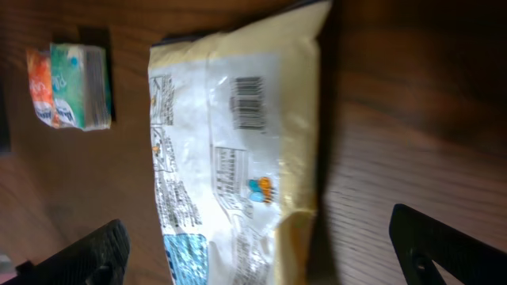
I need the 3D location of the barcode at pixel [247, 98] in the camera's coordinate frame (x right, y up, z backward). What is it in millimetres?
(-2, 21, -125)
